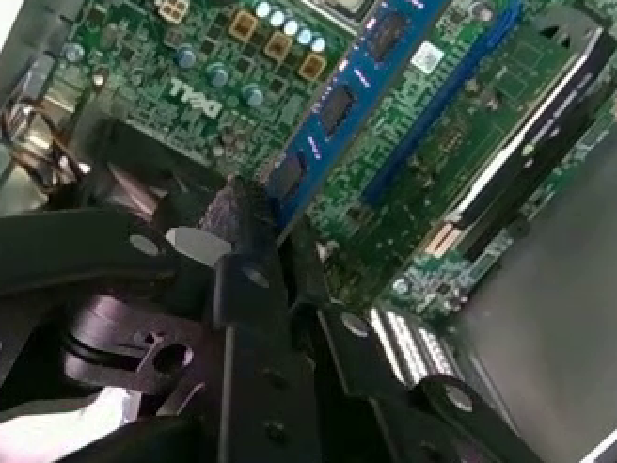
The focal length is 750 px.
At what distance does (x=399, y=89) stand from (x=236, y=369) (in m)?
0.283

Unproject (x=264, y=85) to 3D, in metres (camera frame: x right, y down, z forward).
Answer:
(-0.021, -0.067, 0.349)

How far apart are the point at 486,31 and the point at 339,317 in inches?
9.84

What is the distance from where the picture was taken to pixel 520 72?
31.3 cm

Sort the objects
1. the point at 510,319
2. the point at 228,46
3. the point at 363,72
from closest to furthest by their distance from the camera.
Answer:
the point at 363,72 < the point at 228,46 < the point at 510,319

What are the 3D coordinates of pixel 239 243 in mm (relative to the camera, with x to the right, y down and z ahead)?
(-13, 2, 141)

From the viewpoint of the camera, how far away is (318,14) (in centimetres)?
33.6

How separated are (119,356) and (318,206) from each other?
26.8 cm

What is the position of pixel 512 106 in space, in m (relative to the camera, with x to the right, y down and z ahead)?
(0.078, -0.048, 0.306)

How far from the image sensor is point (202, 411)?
0.091m

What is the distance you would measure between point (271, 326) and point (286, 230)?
3.9cm

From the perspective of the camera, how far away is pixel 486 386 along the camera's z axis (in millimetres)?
371

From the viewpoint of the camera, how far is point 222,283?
0.123 meters

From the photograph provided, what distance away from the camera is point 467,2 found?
0.345 metres

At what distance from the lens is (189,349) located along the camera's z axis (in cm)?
11.8

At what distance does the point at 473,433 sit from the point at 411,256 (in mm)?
202

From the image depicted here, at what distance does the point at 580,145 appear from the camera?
0.383 m

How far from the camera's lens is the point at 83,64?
333 millimetres

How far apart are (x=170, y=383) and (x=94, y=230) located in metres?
0.026

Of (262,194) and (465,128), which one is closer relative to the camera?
(262,194)

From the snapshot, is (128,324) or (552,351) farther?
(552,351)

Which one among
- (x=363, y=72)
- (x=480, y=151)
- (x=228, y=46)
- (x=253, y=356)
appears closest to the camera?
(x=253, y=356)

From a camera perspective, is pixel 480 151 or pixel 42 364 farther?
pixel 480 151
